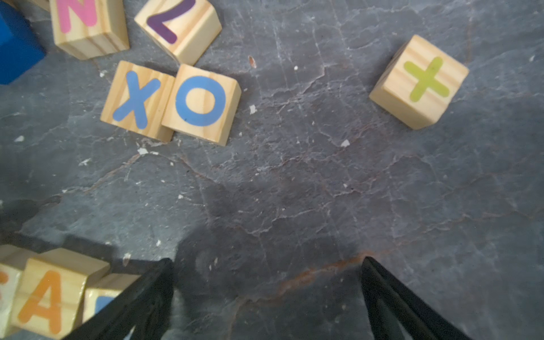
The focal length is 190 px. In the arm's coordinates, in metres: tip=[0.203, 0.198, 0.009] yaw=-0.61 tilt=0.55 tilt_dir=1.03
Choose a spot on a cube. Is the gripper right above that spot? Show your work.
Cube: at (204, 97)
Going straight down, the gripper lands at: (269, 269)
Gap right in the picture ≈ -0.031 m
Gap up in the picture ≈ 0.079 m
Picture right, in the arm's axes = (cos(yaw), sin(yaw)) = (cos(-0.61), sin(-0.61)) = (0.820, -0.573)
Picture up, in the arm's axes = (-sin(yaw), cos(yaw)) = (0.573, 0.820)
Move = gap right × picture right + gap up × picture up = -0.031 × (0.820, -0.573) + 0.079 × (0.573, 0.820) = (0.020, 0.083) m
New position = tip + move = (0.203, 0.198) + (0.020, 0.083) = (0.223, 0.281) m
Distance to move = √(0.020² + 0.083²) = 0.085 m
Lined up (within 0.02 m)? 0.085 ≥ 0.02, so no
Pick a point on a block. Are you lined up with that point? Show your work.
Block: at (418, 85)
Going straight down, the gripper lands at: (269, 269)
Gap right in the picture ≈ 0.070 m
Gap up in the picture ≈ 0.085 m
Picture right, in the arm's axes = (cos(yaw), sin(yaw)) = (cos(-0.61), sin(-0.61)) = (0.820, -0.573)
Picture up, in the arm's axes = (-sin(yaw), cos(yaw)) = (0.573, 0.820)
Move = gap right × picture right + gap up × picture up = 0.070 × (0.820, -0.573) + 0.085 × (0.573, 0.820) = (0.106, 0.030) m
New position = tip + move = (0.203, 0.198) + (0.106, 0.030) = (0.309, 0.228) m
Distance to move = √(0.106² + 0.030²) = 0.110 m
Lined up (within 0.02 m)? 0.110 ≥ 0.02, so no
